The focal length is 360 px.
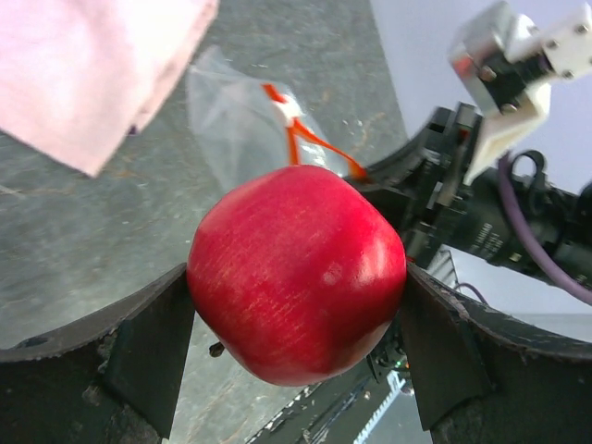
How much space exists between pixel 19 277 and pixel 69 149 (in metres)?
0.104

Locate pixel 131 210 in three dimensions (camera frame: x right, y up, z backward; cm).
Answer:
(-15.3, 1.0, -32.4)

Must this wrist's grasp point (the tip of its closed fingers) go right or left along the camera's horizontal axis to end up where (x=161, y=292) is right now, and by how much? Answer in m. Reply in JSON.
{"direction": "left", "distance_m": 0.039}

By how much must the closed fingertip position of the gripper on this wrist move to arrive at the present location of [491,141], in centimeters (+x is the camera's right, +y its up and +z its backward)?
(9.5, 5.8, -2.5)

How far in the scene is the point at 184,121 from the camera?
0.379 meters

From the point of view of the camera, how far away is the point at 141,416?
3.65 inches

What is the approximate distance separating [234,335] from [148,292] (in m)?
0.029

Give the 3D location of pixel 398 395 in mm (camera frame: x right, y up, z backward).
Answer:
(159, -286, -590)

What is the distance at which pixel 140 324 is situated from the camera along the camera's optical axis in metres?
0.092

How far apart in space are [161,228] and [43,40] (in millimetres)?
176

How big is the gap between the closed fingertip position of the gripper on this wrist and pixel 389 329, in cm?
47.4

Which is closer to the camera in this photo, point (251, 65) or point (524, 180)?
point (524, 180)

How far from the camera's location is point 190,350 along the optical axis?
1.126ft

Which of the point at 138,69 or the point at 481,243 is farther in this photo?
the point at 138,69

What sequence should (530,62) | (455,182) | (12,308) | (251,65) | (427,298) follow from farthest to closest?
(251,65)
(12,308)
(455,182)
(530,62)
(427,298)

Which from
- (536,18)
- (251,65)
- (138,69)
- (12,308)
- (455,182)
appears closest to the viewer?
(455,182)

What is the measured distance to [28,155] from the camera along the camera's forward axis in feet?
0.892

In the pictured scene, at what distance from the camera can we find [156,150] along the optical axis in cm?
35.0

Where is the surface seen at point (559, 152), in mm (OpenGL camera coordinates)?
(468, 126, -648)

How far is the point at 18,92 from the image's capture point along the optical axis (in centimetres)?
26.5

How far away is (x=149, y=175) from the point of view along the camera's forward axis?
0.341m

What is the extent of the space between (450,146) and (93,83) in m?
0.289

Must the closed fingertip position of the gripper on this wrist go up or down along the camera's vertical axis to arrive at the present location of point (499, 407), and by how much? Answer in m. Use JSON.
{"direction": "down", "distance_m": 0.018}

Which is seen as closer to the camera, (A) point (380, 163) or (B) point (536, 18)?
(A) point (380, 163)

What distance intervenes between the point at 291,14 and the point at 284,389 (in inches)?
20.79

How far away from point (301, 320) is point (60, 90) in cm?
29.9

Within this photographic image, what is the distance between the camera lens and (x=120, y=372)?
0.082 metres
